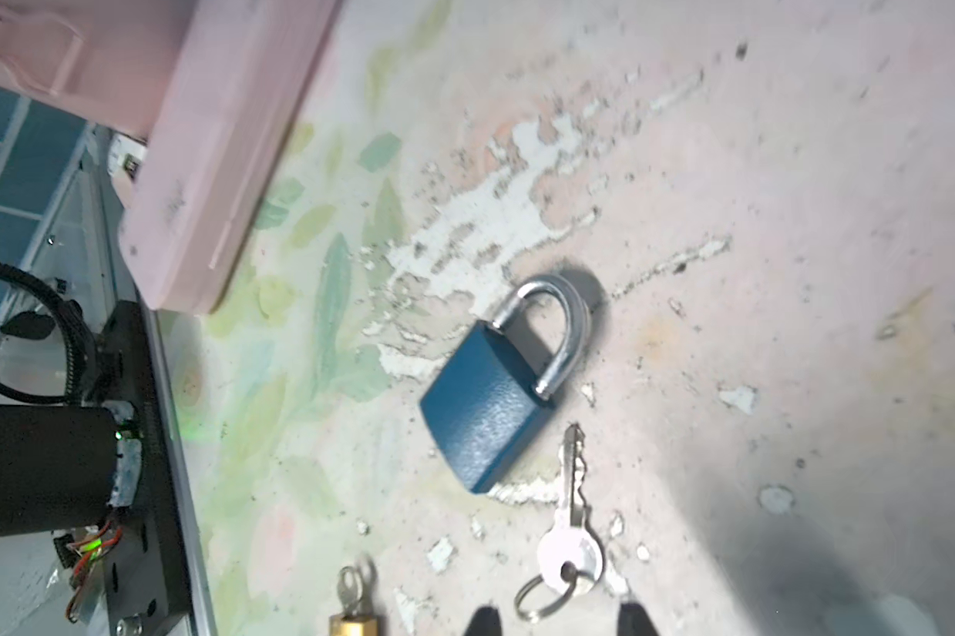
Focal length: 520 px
Estimate the sideways and vertical offset of the pink case at pixel (230, 115) from the gripper's line of sight.
A: 14.9 centimeters left, 6.4 centimeters down
B: 14.9 centimeters left, 6.4 centimeters up
C: 14.9 centimeters right, 6.4 centimeters up
D: 14.9 centimeters right, 6.4 centimeters down
B: 14.9 centimeters left, 6.4 centimeters up
how far do I still have to push forward to be even with the pink case at pixel (230, 115)
A: 13.5 centimeters
B: 20.4 centimeters
C: 8.9 centimeters
B: 20.4 centimeters
which way to nudge the arm for the blue padlock at pixel (486, 423), left or right
A: left
B: right
A: left
Sighting down the gripper, is the silver key at pixel (571, 516) within 4 centimeters of that line?
A: No
B: Yes
B: Yes
Tell me the along-axis distance from the gripper's tips to the silver key at pixel (571, 516).
A: 2.2 centimeters
B: 1.0 centimeters
C: 4.9 centimeters
C: 4.9 centimeters
